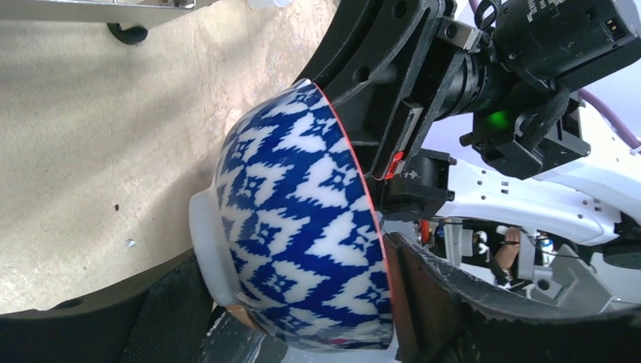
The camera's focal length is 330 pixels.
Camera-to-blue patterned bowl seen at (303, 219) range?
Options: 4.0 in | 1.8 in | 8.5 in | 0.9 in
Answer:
4.0 in
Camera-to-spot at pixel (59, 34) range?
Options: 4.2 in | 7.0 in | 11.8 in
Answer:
7.0 in
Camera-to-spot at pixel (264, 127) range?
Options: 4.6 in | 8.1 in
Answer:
4.6 in
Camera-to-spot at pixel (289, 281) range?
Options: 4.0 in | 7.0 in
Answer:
4.0 in
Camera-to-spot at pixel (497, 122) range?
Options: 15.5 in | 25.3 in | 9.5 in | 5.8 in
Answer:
9.5 in
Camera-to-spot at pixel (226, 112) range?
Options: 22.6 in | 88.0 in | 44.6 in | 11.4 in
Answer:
11.4 in
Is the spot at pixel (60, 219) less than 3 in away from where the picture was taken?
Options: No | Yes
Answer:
No
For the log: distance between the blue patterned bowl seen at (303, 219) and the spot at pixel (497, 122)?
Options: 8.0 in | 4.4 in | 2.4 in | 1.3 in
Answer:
8.0 in
